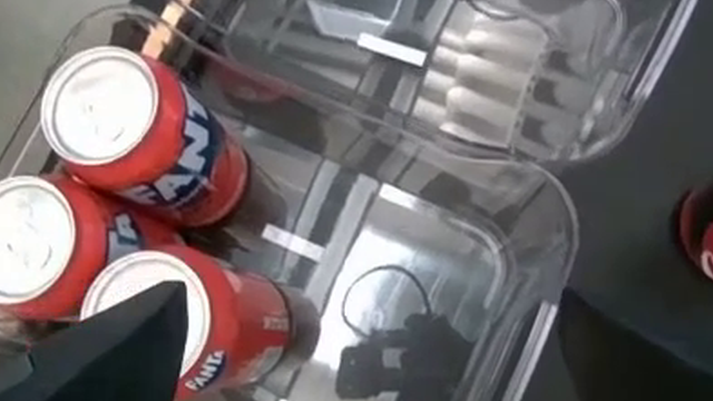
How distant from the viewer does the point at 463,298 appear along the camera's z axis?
343 millimetres

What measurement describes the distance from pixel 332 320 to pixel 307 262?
38 millimetres

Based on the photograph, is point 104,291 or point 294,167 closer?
point 104,291

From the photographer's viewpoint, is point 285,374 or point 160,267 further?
point 285,374

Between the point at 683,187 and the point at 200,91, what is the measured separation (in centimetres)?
29.8

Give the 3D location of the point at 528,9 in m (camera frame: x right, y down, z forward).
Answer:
(0.107, -0.119, 0.377)

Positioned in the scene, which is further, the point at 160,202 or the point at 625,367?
the point at 160,202

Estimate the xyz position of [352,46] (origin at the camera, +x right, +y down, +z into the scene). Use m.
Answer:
(-0.003, -0.100, 0.384)

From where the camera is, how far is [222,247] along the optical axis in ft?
1.197

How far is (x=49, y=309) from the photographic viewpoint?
24.2 centimetres

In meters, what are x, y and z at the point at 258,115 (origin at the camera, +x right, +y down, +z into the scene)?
(-0.064, -0.055, 0.381)

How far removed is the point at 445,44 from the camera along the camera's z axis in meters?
0.378

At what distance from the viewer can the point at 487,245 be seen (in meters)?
0.348

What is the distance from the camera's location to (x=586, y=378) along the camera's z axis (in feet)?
0.324

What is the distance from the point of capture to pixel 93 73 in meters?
0.254

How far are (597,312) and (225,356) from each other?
0.174 m

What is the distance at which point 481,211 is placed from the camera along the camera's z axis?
0.351 metres

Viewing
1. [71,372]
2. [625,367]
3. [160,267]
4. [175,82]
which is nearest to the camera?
[71,372]

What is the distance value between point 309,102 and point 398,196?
3.32 inches

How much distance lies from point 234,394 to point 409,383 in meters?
0.104

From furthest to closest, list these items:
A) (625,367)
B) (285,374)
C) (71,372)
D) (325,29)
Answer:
1. (325,29)
2. (285,374)
3. (625,367)
4. (71,372)

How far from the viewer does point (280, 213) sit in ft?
1.200

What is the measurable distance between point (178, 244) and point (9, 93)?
1.299m
